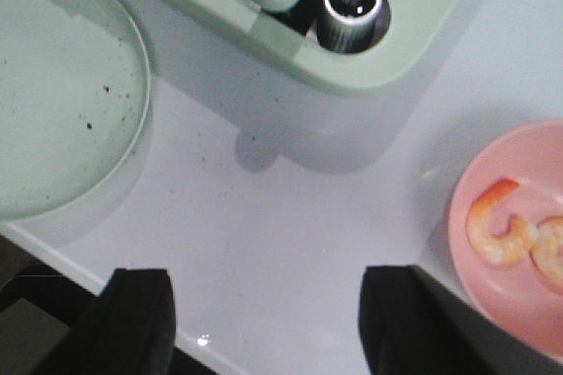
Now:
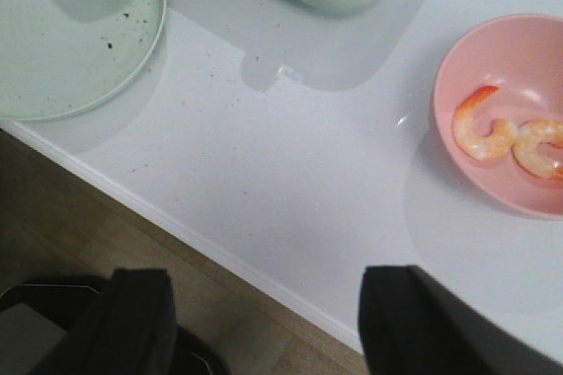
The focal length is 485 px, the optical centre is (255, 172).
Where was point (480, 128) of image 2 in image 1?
[496, 225]
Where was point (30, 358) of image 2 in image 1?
[32, 363]
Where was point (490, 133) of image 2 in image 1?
[507, 232]
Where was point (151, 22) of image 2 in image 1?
[135, 97]
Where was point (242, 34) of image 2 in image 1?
[236, 107]
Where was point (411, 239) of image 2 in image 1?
hidden
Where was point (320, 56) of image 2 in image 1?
[322, 134]
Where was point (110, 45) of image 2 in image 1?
[89, 125]
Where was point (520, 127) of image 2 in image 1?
[540, 228]
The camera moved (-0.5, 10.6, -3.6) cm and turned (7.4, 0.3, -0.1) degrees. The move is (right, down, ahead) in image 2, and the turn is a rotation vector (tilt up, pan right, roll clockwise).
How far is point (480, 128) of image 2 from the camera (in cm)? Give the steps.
In image 1: (496, 225)
Lens distortion: small
Corrected for the turn = (496, 225) rotated by (-7.4, -0.3, 0.1) degrees = (498, 290)
Parallax in y = 290 − 128 = 162 px
Pixels from centre = 290 − 172 = 118 px
Depth = (focal length × move down − pixels from centre × move ahead) ÷ parallax = (485 × 10.6 − 118 × (-3.6)) ÷ 162 = (5141 − (-424.8)) ÷ 162 = 5565.8 ÷ 162 = 34.4 cm
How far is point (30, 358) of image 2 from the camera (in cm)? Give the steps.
In image 1: (32, 363)
Lens distortion: small
Corrected for the turn = (32, 363) rotated by (-7.4, -0.3, 0.1) degrees = (14, 440)
Parallax in y = 440 − 358 = 82 px
Pixels from centre = 440 − 172 = 268 px
Depth = (focal length × move down − pixels from centre × move ahead) ÷ parallax = (485 × 10.6 − 268 × (-3.6)) ÷ 82 = (5141 − (-964.8)) ÷ 82 = 6105.8 ÷ 82 = 74.5 cm
